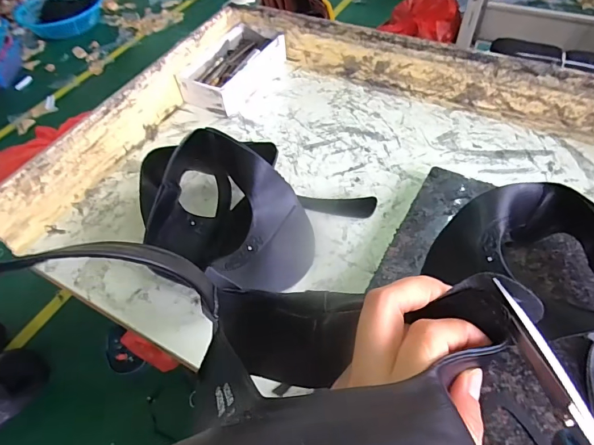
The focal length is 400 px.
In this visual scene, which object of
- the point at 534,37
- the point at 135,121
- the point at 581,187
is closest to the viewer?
the point at 581,187

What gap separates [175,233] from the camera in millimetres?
486

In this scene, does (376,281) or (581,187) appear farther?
(581,187)

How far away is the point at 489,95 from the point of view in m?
0.626

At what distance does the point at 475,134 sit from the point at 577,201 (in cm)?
22.8

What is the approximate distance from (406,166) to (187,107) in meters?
0.395

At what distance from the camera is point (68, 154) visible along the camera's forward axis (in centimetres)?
54.8

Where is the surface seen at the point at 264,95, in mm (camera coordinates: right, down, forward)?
(-58, -225, 703)

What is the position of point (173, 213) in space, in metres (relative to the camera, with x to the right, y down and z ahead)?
(-0.152, -0.011, 0.490)

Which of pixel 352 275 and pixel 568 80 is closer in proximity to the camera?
pixel 352 275

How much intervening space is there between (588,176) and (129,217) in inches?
24.48

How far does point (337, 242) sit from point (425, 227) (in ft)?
0.346

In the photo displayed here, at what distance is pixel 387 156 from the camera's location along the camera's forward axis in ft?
1.910

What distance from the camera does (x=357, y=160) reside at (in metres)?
0.581

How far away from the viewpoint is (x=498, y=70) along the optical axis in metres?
0.592

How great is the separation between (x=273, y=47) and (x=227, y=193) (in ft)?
1.165

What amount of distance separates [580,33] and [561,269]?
1.949 metres

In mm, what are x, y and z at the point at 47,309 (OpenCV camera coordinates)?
(-862, 300, 1375)

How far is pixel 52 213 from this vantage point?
1.829 feet

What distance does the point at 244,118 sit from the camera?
667 mm

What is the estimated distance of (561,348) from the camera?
0.375m

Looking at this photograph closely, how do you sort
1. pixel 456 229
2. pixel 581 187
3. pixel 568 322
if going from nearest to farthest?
1. pixel 568 322
2. pixel 456 229
3. pixel 581 187

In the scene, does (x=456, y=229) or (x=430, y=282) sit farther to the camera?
(x=456, y=229)
